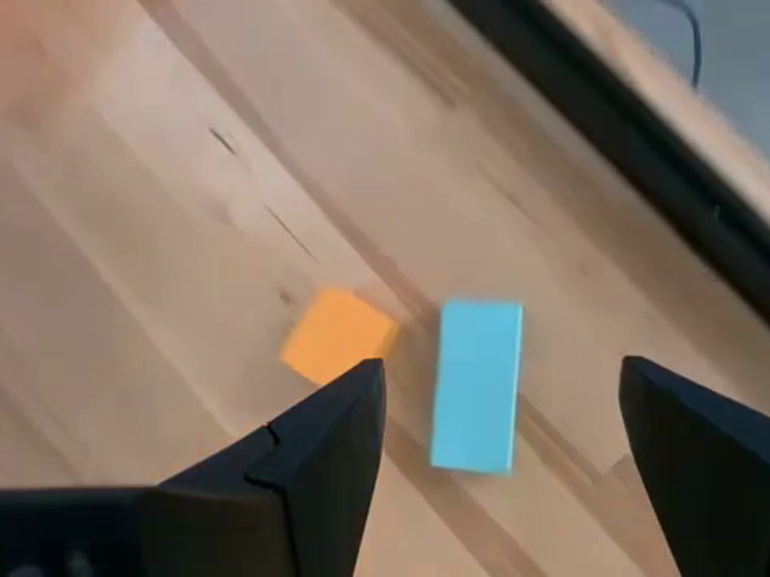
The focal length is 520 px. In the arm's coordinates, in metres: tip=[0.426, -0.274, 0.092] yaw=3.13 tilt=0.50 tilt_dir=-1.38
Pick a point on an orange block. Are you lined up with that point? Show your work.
Orange block: pixel (342, 334)
Where the gripper would land: (511, 370)
Error right in the image ≈ -0.057 m
Error up in the image ≈ 0.012 m
Image right, in the arm's axes = (cos(yaw), sin(yaw)) = (cos(3.13), sin(3.13)) = (-1.000, 0.012)
Image up, in the arm's axes = (-sin(yaw), cos(yaw)) = (-0.012, -1.000)
Move = error right × image right + error up × image up = -0.057 × (-1.000, 0.012) + 0.012 × (-0.012, -1.000) = (0.057, -0.013) m
New position = tip + move = (0.426, -0.274) + (0.057, -0.013) = (0.483, -0.287) m
Length of the move = √(0.057² + (-0.013)²) = 0.058 m
Lined up (within 0.02 m)? 0.058 ≥ 0.02, so no
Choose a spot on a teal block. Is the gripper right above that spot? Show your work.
Teal block: pixel (475, 387)
Where the gripper would land: (511, 370)
Error right in the image ≈ -0.013 m
Error up in the image ≈ -0.006 m
Image right, in the arm's axes = (cos(yaw), sin(yaw)) = (cos(3.13), sin(3.13)) = (-1.000, 0.012)
Image up, in the arm's axes = (-sin(yaw), cos(yaw)) = (-0.012, -1.000)
Move = error right × image right + error up × image up = -0.013 × (-1.000, 0.012) + (-0.006) × (-0.012, -1.000) = (0.013, 0.006) m
New position = tip + move = (0.426, -0.274) + (0.013, 0.006) = (0.439, -0.268) m
Length of the move = √(0.013² + 0.006²) = 0.014 m
Lined up (within 0.02 m)? 0.014 < 0.02, so yes
